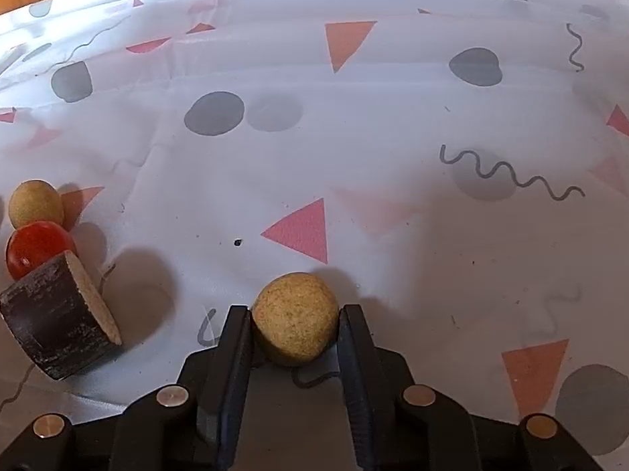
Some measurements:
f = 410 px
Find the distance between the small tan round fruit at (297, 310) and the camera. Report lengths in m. 0.110 m
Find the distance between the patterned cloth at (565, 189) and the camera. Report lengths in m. 0.148 m
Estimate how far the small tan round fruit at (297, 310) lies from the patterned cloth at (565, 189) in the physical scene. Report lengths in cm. 12.6 cm
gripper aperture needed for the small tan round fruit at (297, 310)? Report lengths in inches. 0.9 in
